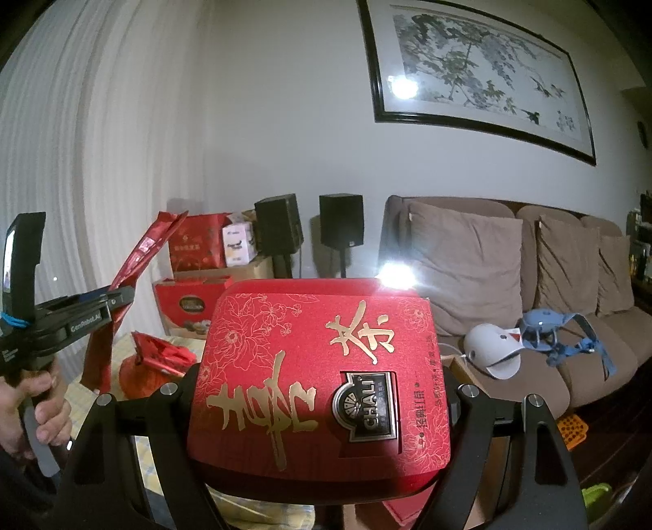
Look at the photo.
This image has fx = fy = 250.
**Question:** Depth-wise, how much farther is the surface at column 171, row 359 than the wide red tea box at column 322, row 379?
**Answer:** 31.7 centimetres

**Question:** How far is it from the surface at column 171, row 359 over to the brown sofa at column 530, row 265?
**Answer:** 133.2 centimetres

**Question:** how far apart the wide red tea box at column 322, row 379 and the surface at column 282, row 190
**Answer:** 121.9 centimetres

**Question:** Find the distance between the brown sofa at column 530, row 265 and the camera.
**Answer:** 85.0 centimetres

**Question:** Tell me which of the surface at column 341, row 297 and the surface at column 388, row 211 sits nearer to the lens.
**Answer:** the surface at column 341, row 297

